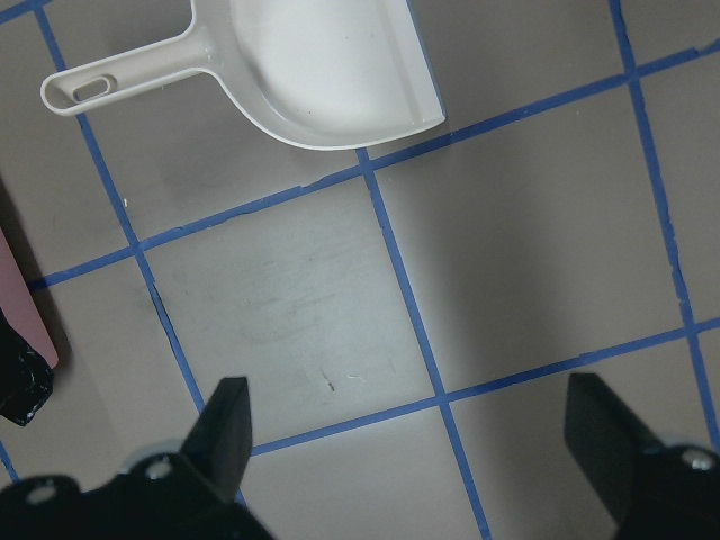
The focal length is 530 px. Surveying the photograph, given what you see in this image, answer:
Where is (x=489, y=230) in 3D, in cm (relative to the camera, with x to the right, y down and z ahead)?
(11.0, -3.4, 47.7)

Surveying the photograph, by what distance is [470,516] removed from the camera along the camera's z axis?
1.759ft

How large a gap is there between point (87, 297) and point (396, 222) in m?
0.32

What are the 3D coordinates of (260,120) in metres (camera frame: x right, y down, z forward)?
(-0.090, -0.121, 0.435)

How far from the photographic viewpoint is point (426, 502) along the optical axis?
0.54 m

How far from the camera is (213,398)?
0.13 metres

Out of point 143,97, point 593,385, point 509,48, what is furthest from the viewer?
point 143,97

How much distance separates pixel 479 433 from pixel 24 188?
1.648 feet

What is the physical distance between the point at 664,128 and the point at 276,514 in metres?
0.53

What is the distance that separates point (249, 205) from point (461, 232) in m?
0.20

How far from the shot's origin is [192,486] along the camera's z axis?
9.1cm

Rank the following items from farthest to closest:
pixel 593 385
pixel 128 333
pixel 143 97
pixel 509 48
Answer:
pixel 128 333 → pixel 143 97 → pixel 509 48 → pixel 593 385

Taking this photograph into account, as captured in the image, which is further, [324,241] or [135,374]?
[135,374]

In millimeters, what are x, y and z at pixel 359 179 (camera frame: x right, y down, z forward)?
(-8, -80, 478)

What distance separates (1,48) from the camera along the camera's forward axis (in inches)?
18.92

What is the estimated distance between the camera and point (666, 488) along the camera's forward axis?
0.09m

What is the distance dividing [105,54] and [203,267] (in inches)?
8.29

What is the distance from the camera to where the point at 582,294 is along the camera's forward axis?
482 mm

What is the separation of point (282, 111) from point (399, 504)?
15.87 inches

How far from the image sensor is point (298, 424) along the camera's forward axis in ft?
1.74

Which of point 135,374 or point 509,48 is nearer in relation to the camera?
point 509,48

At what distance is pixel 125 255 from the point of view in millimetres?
510
